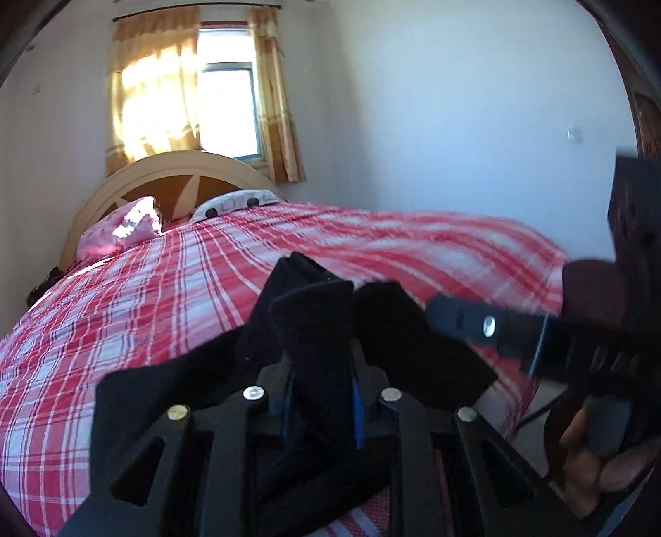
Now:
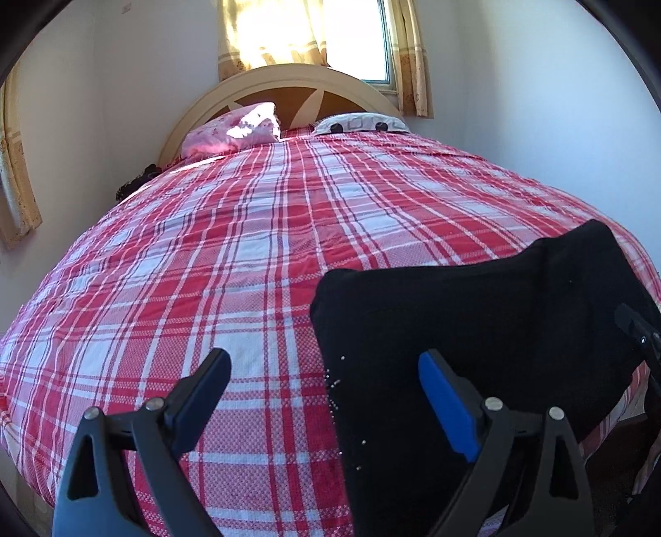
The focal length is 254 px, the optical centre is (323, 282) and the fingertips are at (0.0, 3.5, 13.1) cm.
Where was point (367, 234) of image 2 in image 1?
[186, 322]
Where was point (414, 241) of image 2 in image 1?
[215, 320]
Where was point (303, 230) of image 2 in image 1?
[146, 328]
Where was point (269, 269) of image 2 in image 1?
[118, 365]
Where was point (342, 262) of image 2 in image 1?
[160, 352]
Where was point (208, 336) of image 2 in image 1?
[76, 420]
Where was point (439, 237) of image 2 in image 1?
[238, 311]
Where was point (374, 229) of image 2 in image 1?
[193, 317]
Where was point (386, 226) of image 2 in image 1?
[203, 312]
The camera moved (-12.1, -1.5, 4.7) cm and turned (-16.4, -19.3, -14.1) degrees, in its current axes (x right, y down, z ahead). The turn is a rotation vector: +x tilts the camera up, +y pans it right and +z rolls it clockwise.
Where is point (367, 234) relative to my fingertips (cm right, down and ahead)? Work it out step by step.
Match in image 1: (186, 322)
Lens distortion: too large to triangulate
Depth ≈ 28.9 cm
Right of the camera ≈ 5.2 cm
Down from the camera ≈ -5.6 cm
From the fingertips = (right, down, depth) - fingertips = (5.2, -5.6, 28.9) - (0.0, 3.5, 13.1) = (5.2, -9.1, 15.8) cm
Between the fingers? no
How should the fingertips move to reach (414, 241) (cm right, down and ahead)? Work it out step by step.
Match in image 1: (215, 320)
Lens distortion: too large to triangulate
Depth ≈ 25.1 cm
Right of the camera ≈ 9.6 cm
Down from the camera ≈ -4.3 cm
From the fingertips = (right, down, depth) - fingertips = (9.6, -4.3, 25.1) - (0.0, 3.5, 13.1) = (9.6, -7.8, 12.0) cm
Between the fingers? no
